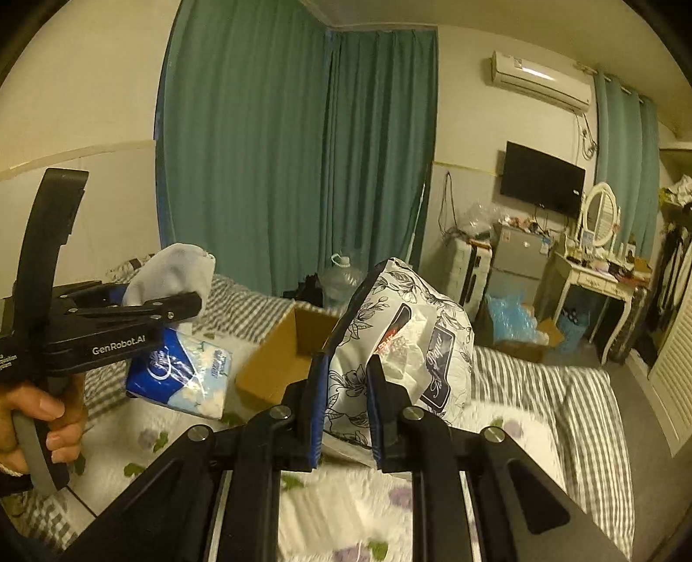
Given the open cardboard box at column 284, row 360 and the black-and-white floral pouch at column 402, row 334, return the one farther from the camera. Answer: the open cardboard box
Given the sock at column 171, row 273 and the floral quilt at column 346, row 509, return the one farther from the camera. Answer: the floral quilt
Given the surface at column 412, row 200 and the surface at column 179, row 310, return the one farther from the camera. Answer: the surface at column 412, row 200
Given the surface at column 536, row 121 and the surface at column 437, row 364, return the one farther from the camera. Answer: the surface at column 536, row 121
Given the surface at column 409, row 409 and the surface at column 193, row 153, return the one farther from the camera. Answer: the surface at column 193, row 153
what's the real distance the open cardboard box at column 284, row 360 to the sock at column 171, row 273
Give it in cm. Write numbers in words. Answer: thirty-two centimetres
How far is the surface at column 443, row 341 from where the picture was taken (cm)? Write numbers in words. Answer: fourteen centimetres
